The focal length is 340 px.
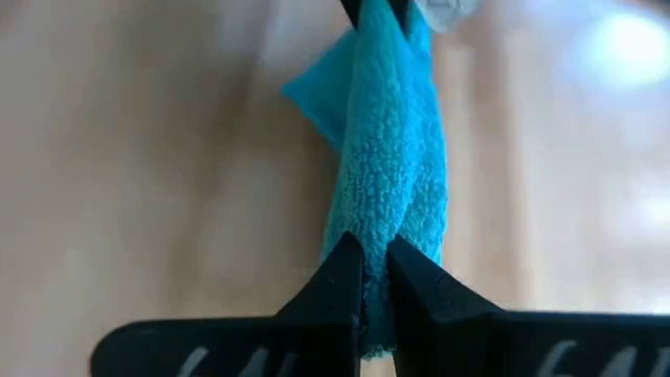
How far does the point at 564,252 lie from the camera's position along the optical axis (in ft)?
0.740

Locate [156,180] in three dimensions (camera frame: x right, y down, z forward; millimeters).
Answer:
(-72, -4, 134)

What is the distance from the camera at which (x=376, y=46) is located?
11.9 cm

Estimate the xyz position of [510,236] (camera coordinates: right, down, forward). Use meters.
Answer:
(0.106, 0.028, 0.208)

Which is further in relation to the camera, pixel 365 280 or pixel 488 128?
pixel 488 128

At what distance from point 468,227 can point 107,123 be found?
184 millimetres

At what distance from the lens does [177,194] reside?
136mm

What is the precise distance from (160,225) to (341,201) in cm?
7.6

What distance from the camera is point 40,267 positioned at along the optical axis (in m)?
0.112

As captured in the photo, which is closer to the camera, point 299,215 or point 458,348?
point 458,348

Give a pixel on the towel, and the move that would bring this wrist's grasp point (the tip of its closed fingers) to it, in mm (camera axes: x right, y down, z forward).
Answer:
[389, 157], offset (5, -28, -7)

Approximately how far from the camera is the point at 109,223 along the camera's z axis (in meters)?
0.124

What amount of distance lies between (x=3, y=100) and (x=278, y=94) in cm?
10.3

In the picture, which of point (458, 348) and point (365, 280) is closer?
point (458, 348)

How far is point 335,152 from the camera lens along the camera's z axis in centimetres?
17.3

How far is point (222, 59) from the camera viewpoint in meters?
0.162

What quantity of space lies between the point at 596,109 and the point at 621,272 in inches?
5.64

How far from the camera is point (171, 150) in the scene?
0.140 metres
